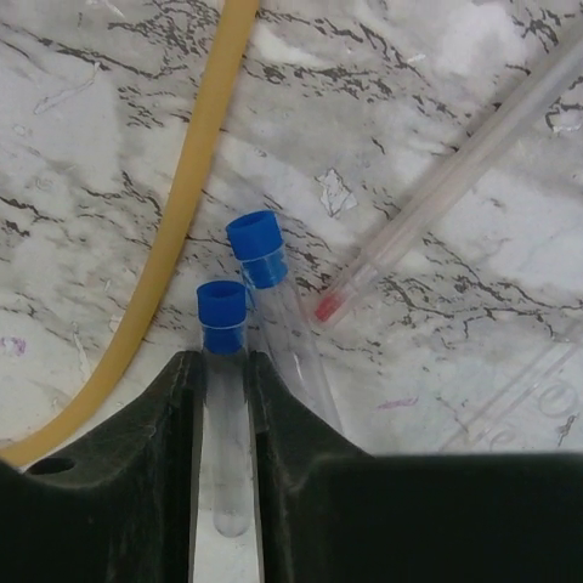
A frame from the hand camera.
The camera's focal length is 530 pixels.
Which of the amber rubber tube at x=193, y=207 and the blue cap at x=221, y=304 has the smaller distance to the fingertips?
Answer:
the blue cap
